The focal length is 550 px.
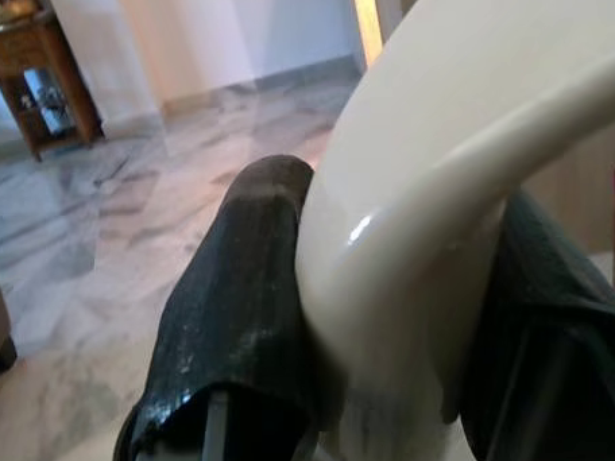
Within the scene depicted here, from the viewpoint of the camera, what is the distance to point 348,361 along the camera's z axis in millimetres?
65

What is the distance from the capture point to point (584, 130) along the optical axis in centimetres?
6.4

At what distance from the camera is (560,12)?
6.3 cm

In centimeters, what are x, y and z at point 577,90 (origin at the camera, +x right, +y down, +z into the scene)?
(3.0, -1.6, 6.0)

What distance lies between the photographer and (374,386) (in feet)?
0.222

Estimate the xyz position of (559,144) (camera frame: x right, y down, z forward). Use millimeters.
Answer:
(30, -10, 66)

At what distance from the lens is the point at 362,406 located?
0.070 m

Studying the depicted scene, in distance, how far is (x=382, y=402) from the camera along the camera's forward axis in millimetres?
70

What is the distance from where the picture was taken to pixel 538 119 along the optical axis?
6.3 centimetres

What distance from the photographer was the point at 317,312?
0.064 metres

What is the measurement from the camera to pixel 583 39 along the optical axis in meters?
0.060
